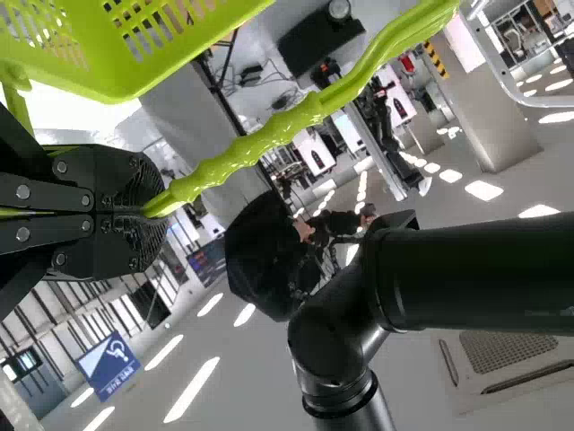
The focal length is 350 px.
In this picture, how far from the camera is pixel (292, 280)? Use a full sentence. Seen from the camera, pixel (292, 280) lies at a depth of 175 cm.
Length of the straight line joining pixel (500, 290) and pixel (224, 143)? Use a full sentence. A straight line from pixel (500, 290) to pixel (224, 143) would be 159 cm long.
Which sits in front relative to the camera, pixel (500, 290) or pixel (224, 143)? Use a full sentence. Out of pixel (500, 290) and pixel (224, 143), closest to the camera is pixel (500, 290).
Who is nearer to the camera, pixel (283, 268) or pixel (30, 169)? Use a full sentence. Comparing how far pixel (283, 268) and pixel (30, 169) are from the camera, the nearer is pixel (30, 169).
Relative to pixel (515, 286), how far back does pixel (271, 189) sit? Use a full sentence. Relative to pixel (515, 286), pixel (271, 189) is further back by 149 cm.
